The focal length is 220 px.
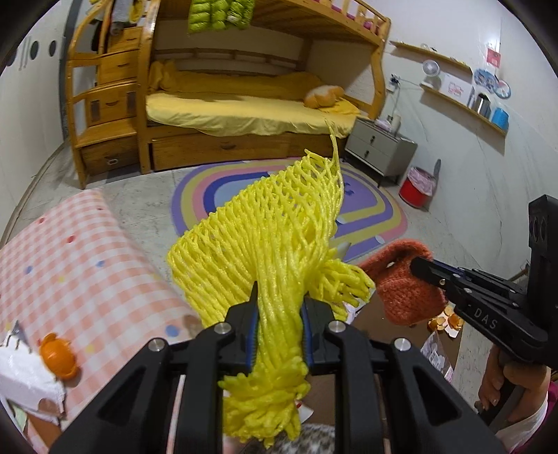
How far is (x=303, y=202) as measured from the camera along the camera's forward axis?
0.450ft

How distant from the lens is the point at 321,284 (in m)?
0.123

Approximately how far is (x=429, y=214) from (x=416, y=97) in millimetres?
1026

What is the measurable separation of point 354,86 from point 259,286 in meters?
2.433

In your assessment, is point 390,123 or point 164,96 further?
point 390,123

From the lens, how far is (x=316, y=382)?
10.58 inches

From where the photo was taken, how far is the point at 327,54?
1.867 m

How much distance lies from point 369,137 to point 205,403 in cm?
176.3

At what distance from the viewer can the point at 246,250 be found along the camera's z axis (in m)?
0.130

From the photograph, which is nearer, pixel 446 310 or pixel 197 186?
pixel 446 310

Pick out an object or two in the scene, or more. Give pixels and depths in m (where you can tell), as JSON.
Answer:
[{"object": "glove", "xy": [400, 286], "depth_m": 0.177}, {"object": "bunched yellow foam fruit net", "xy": [268, 230]}, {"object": "pink checked cloth", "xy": [80, 265]}, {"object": "orange clip", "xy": [58, 356]}]

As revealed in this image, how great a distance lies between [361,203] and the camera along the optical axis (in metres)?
1.274

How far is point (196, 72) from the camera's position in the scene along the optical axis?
1726 millimetres

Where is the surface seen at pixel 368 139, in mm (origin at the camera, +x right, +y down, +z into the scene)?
(700, -752, 1449)

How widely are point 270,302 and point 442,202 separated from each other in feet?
6.175

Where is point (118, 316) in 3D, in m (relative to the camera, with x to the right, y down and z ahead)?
(-0.163, 0.082, 0.162)

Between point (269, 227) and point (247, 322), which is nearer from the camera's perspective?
point (247, 322)

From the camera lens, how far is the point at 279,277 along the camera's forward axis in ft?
0.351
